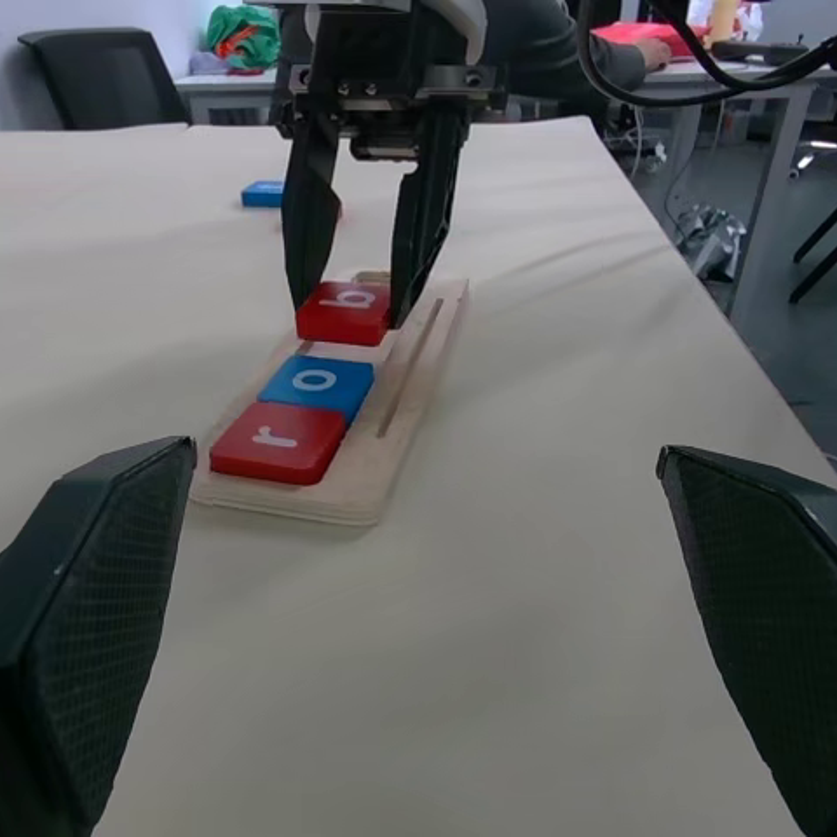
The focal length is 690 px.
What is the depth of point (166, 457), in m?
0.09
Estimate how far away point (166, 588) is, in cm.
8.9
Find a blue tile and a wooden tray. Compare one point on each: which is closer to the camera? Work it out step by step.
Blue tile: pixel (307, 382), depth: about 20.9 cm
Wooden tray: pixel (351, 496), depth: about 17.2 cm
Depths: 17.2 < 20.9
Closer to the camera: wooden tray
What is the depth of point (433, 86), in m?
0.23
